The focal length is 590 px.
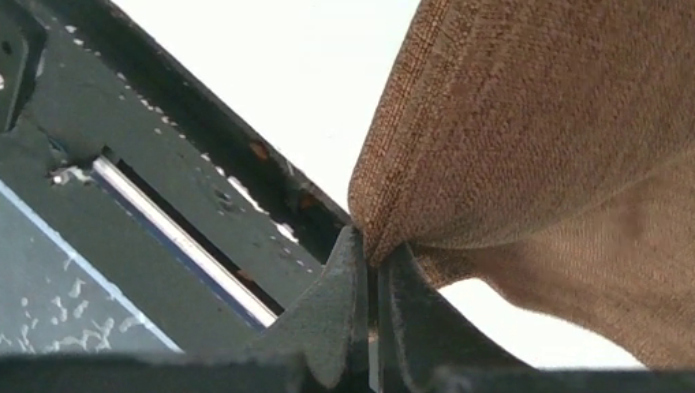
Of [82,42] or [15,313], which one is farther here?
[15,313]

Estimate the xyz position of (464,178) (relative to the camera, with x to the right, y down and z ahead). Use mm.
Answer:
(28, -4, 138)

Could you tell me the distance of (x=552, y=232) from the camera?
0.604ft

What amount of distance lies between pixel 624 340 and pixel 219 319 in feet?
0.612

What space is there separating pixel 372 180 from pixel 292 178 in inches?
4.86

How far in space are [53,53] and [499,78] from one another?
0.702 feet

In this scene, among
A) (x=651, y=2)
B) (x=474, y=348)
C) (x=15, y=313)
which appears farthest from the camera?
(x=15, y=313)

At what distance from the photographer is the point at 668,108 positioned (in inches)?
5.79

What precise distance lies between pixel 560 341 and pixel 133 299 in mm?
218

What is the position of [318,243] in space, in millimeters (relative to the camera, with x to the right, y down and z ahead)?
(-12, 20, 250)

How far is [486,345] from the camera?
79 mm

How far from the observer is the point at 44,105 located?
0.281 meters

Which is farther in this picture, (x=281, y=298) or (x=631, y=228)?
(x=281, y=298)

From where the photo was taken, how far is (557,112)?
140 mm

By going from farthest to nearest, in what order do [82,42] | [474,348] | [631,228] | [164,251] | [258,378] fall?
1. [164,251]
2. [82,42]
3. [631,228]
4. [474,348]
5. [258,378]

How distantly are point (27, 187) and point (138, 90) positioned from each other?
0.359ft

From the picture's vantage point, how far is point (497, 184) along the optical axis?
145 mm

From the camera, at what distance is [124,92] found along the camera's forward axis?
25.3 cm

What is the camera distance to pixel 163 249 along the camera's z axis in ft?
0.947

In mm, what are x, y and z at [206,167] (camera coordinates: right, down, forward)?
(-59, -13, 253)

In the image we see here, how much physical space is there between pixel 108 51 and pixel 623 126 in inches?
8.07

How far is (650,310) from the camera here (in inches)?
7.23

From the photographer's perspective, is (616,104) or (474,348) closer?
(474,348)
